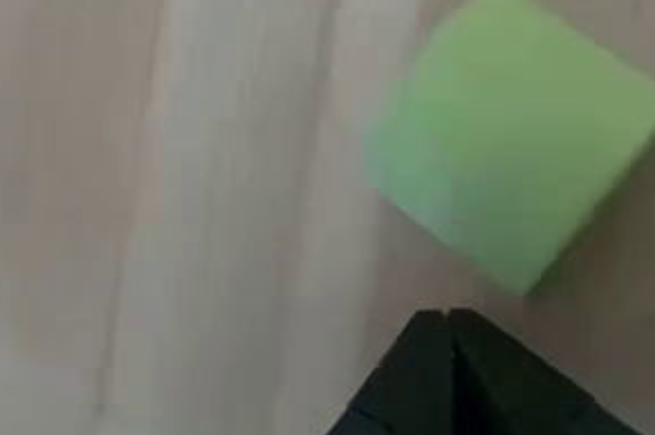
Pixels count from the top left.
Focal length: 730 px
Prompt: How much is the width of the light green block?
Response: 1.2 inches, roughly.

